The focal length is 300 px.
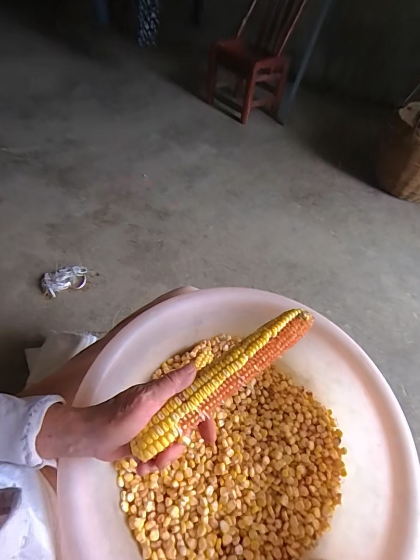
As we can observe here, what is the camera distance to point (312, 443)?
0.399 m

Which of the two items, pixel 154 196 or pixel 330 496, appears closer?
pixel 330 496

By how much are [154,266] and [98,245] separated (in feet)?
0.703

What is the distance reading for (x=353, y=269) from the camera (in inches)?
40.64

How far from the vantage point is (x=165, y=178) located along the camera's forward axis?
47.02 inches

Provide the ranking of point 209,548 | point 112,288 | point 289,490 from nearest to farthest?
point 209,548 < point 289,490 < point 112,288

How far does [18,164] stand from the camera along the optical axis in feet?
4.417

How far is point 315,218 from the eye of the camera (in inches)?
45.64

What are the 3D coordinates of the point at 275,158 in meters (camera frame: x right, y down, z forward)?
(0.304, -0.568, 1.392)

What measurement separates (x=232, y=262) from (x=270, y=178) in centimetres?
52.6

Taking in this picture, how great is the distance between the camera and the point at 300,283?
0.941 metres

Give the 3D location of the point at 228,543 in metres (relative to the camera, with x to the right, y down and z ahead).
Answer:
(0.021, 0.293, 0.330)

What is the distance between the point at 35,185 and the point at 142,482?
50.43 inches

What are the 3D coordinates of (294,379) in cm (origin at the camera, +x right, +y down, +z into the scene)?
(13.3, 15.5, 46.4)

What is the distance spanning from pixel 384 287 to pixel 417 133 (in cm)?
62.0

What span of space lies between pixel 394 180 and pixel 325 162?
38.5 cm

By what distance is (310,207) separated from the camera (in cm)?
120.1

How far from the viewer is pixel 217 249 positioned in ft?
3.375

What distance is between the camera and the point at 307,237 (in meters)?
1.098

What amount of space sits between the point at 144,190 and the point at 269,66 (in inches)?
30.60

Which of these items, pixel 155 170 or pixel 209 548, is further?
pixel 155 170

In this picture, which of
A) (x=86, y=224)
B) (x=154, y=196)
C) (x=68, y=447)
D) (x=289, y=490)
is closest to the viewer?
(x=68, y=447)

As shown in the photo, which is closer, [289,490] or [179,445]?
[179,445]
